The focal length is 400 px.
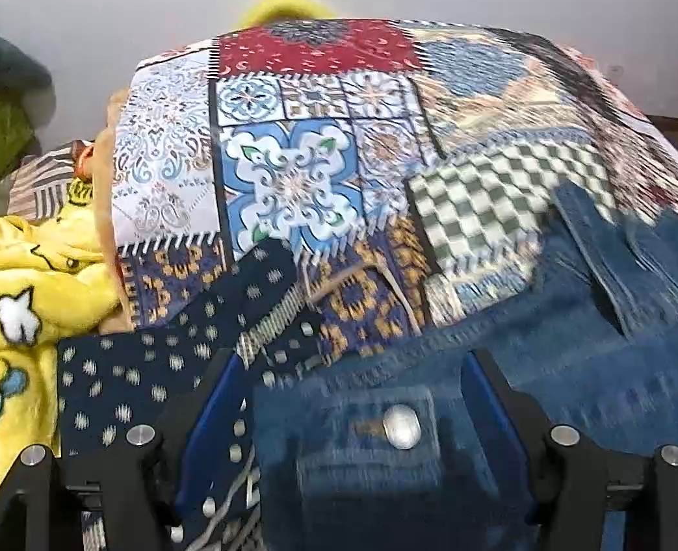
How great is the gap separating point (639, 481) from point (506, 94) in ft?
1.349

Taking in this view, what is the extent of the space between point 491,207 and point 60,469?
0.304 metres

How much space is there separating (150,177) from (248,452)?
238mm

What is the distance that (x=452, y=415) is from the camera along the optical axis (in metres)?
0.178

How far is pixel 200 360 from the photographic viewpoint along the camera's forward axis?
10.41 inches

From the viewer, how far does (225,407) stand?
0.097 meters

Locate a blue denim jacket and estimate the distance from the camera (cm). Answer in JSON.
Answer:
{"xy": [645, 355], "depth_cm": 18.2}

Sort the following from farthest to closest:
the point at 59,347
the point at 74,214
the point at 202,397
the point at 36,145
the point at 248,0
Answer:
the point at 36,145
the point at 248,0
the point at 74,214
the point at 59,347
the point at 202,397

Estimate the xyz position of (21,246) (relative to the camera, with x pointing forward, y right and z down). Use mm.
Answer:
(283, -296, -22)

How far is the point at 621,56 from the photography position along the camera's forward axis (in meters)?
1.107

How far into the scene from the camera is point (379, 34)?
44.2cm

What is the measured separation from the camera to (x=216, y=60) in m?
0.383

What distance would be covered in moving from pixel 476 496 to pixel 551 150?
0.973ft

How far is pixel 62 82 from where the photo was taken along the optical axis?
99.1 cm

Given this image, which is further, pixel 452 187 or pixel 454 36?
pixel 454 36

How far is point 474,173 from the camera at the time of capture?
30.6cm

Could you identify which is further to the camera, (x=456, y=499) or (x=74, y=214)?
(x=74, y=214)

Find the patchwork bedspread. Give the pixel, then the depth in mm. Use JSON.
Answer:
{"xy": [301, 160], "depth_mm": 359}

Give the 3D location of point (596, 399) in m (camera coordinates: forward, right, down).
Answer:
(0.179, 0.140, 0.070)
